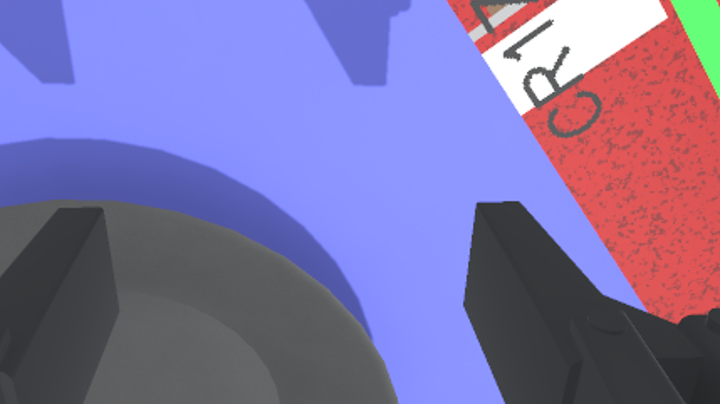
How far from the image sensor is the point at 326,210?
0.182 metres

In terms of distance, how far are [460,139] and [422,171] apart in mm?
13

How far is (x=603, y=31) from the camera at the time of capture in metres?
0.167

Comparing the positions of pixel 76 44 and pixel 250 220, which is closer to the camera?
pixel 76 44

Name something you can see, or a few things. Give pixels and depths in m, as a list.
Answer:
- plate [183, 371]: 0.198 m

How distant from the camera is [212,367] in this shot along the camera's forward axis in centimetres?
19.8

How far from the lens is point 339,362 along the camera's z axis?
0.187m

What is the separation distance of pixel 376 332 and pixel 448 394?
3.5cm

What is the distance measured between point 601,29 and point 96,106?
0.127 m

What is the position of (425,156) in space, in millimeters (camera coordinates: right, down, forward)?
(17, -12, 177)

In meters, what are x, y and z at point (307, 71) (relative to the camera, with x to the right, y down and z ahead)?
(-0.013, -0.033, 0.164)

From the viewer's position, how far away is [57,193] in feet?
0.568

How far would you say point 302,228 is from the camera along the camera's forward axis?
0.184m

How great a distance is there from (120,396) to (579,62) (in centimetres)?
16.5

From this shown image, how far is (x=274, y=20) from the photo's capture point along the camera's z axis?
158mm

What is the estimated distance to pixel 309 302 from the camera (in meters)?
0.175
